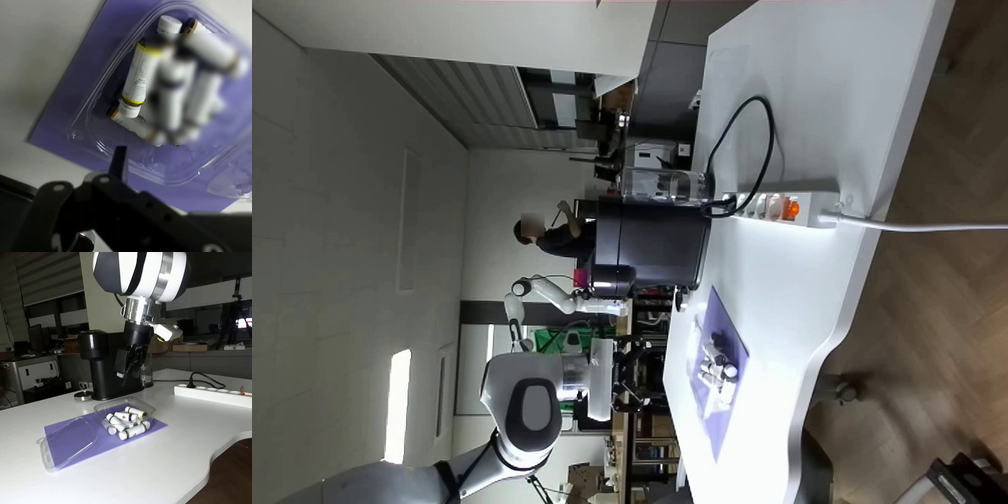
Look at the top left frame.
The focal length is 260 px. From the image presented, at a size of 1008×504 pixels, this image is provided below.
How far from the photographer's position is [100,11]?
25.5cm

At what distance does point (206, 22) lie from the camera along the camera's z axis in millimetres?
250

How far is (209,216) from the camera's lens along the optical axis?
9.4 cm

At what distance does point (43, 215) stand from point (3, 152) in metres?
0.32

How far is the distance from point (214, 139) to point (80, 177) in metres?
0.21

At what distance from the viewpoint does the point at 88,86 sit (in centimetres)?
30.4

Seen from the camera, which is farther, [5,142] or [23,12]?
[5,142]

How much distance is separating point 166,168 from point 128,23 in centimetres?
21.0

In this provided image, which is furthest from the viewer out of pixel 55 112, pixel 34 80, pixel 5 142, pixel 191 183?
pixel 191 183

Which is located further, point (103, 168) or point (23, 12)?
point (103, 168)

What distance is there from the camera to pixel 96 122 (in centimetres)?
33.5

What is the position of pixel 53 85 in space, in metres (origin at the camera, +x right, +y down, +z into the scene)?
(-0.084, -0.047, 0.309)

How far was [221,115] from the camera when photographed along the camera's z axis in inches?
12.30

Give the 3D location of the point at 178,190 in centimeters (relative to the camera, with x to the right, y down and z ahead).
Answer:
(8.5, 10.3, 40.5)

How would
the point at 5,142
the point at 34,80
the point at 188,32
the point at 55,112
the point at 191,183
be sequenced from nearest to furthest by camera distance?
the point at 188,32
the point at 34,80
the point at 55,112
the point at 5,142
the point at 191,183

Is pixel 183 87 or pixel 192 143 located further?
pixel 192 143

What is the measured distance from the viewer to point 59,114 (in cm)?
33.2

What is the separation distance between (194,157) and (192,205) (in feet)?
0.37

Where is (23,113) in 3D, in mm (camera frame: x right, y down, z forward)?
(-128, -16, 336)

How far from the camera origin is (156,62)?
24.1 cm

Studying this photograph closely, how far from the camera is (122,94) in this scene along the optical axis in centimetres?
26.4

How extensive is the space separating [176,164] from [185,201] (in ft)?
0.30

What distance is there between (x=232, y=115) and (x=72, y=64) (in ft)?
0.66
